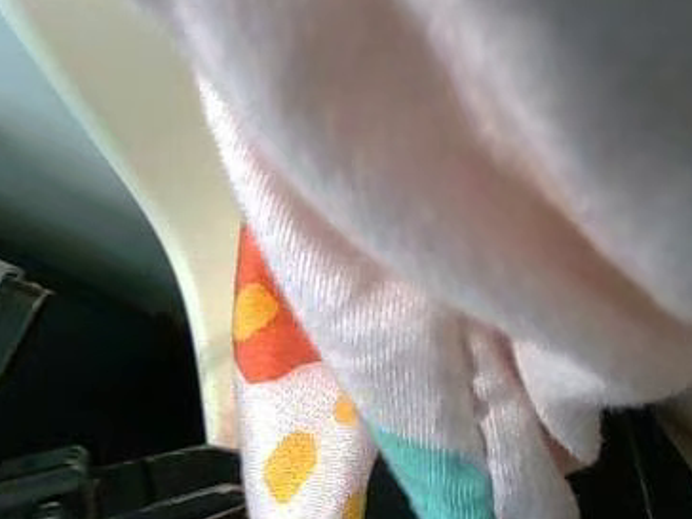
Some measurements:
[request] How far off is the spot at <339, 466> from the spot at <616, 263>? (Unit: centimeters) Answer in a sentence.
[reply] I get 4.7cm.
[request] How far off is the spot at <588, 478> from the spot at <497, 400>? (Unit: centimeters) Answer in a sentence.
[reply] I get 2.0cm.
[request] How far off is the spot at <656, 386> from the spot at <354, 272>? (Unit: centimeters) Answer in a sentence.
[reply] I get 2.7cm.
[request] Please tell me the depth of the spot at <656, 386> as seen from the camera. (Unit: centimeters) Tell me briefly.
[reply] Approximately 6.2cm.
